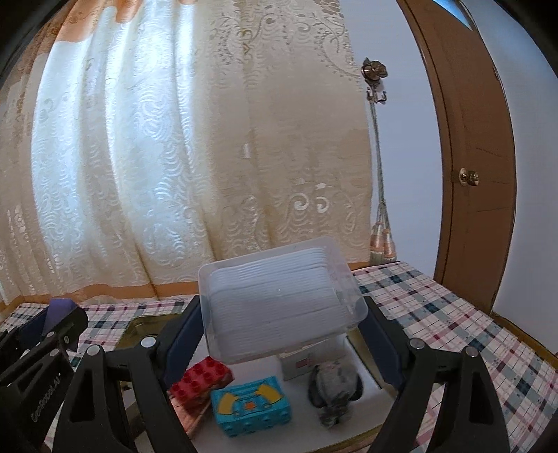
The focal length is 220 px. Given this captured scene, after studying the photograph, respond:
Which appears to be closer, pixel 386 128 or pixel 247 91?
pixel 247 91

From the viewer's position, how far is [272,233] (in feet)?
1.232

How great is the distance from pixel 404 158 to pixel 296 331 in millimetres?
526

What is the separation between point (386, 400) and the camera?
0.475 feet

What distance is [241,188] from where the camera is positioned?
1.113 ft

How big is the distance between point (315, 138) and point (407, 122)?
1.042 ft

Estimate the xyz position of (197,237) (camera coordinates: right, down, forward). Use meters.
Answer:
(-0.144, -0.004, 0.348)

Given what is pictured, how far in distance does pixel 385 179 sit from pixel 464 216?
0.423 meters

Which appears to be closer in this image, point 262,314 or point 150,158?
point 262,314

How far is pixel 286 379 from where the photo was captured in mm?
195

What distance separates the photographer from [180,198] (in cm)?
31.5

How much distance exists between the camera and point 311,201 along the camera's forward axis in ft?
1.180

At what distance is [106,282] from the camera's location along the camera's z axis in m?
0.344

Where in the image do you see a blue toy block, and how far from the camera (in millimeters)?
(251, 411), 134 millimeters

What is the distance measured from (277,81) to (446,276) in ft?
2.605

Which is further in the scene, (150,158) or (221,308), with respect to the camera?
(150,158)

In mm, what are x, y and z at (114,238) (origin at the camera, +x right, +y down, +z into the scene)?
(-311, -4, 311)

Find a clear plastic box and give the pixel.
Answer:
(279, 299)

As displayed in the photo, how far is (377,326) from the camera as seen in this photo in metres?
0.080

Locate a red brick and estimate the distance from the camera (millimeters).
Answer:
[200, 377], 162 millimeters
